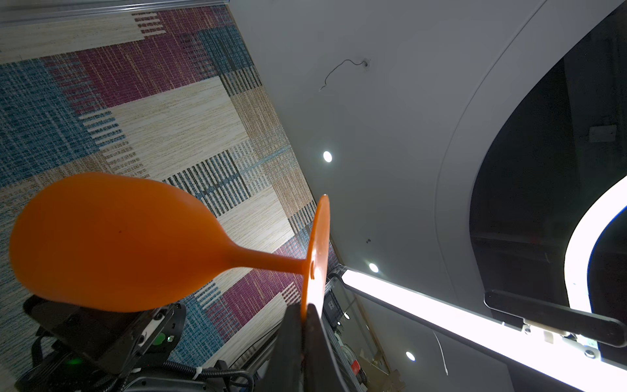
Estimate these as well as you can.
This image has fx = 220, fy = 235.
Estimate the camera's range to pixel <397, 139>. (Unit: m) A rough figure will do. 1.71 meters
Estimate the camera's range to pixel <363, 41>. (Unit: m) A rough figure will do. 1.56 meters
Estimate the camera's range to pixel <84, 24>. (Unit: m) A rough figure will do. 0.53 meters
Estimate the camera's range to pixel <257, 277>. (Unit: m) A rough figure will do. 0.74 meters
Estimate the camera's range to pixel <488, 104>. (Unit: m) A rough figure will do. 1.23 meters
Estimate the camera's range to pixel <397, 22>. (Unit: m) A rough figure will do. 1.36 meters
